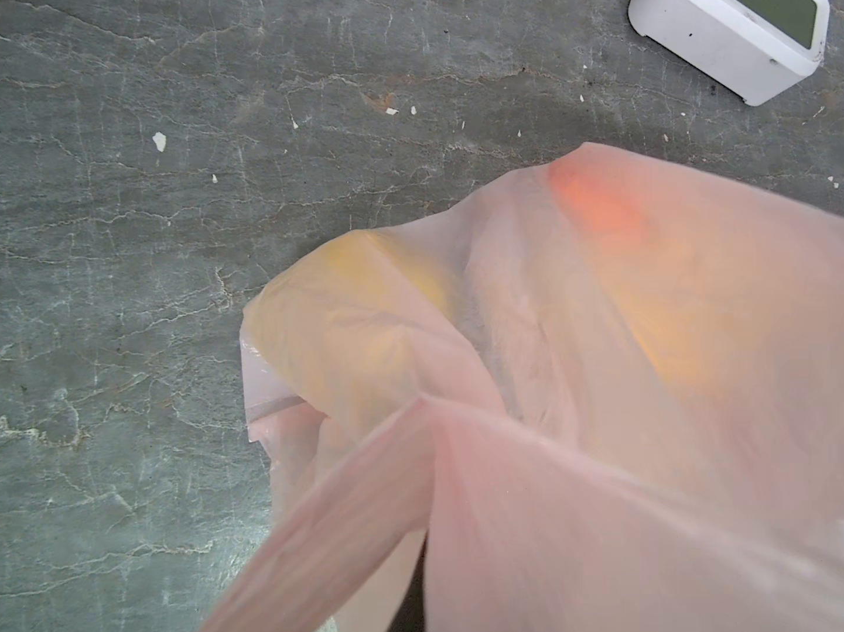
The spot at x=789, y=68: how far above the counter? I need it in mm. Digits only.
43

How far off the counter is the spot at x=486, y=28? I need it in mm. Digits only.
0

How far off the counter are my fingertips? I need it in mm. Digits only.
143

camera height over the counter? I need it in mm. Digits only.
241

